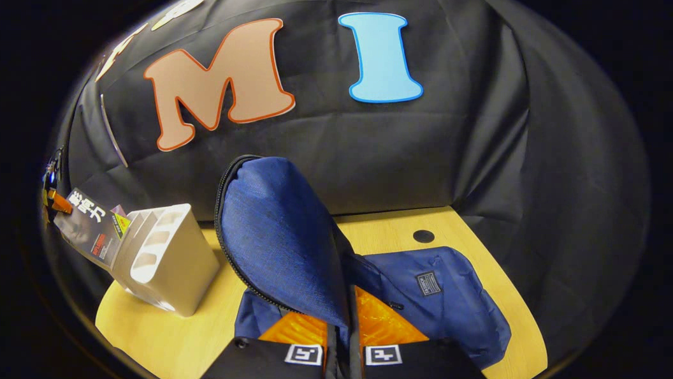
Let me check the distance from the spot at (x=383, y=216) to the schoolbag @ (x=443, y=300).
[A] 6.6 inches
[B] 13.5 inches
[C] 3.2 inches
B

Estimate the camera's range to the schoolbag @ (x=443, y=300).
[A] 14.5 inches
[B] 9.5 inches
B

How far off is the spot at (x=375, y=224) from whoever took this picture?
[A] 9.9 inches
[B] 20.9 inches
B

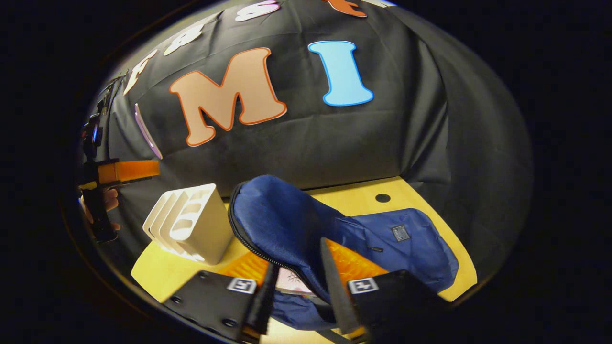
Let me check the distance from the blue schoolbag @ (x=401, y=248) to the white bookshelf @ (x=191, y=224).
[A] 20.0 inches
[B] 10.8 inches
A

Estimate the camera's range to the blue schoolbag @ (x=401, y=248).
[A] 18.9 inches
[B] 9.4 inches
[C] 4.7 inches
B

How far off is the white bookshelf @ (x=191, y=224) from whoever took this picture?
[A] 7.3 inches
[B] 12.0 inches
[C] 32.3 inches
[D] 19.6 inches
B

